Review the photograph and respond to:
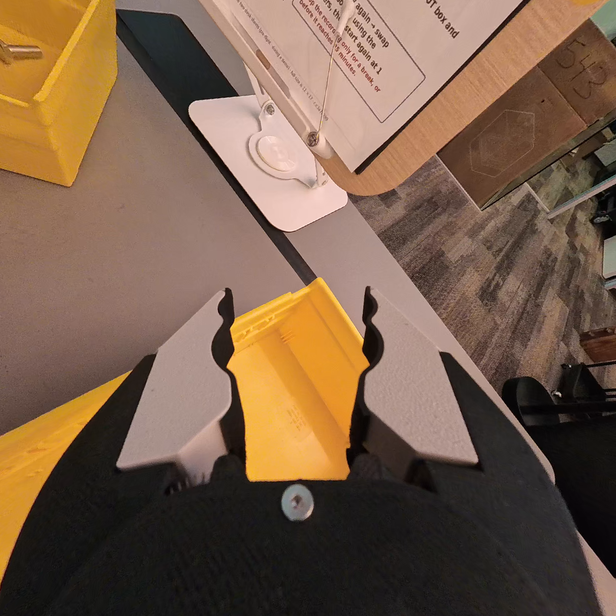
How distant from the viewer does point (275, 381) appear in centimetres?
29.2

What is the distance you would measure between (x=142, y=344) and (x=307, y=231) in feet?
0.834

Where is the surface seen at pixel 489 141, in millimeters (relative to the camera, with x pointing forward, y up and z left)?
(2050, 1218, -1327)

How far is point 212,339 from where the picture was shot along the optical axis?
0.312ft

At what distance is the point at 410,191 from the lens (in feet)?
6.377

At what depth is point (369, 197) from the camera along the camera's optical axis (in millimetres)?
1710

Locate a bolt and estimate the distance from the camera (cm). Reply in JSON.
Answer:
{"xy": [16, 52], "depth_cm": 28.1}

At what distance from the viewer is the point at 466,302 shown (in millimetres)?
1759

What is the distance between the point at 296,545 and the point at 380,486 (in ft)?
0.060

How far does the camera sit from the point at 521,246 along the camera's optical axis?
2427 mm

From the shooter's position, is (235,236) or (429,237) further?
(429,237)

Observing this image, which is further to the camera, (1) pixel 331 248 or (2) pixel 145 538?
(1) pixel 331 248

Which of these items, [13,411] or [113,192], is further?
[113,192]

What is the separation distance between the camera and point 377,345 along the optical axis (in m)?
0.098

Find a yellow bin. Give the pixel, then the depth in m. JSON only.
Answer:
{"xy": [293, 391], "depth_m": 0.297}

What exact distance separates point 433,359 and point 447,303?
1777mm

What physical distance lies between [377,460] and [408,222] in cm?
194.4

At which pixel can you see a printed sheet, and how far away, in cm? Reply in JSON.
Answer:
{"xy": [363, 38], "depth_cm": 21.6}

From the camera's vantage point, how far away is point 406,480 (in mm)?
66

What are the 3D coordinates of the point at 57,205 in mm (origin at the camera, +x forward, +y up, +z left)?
(259, 100, 243)
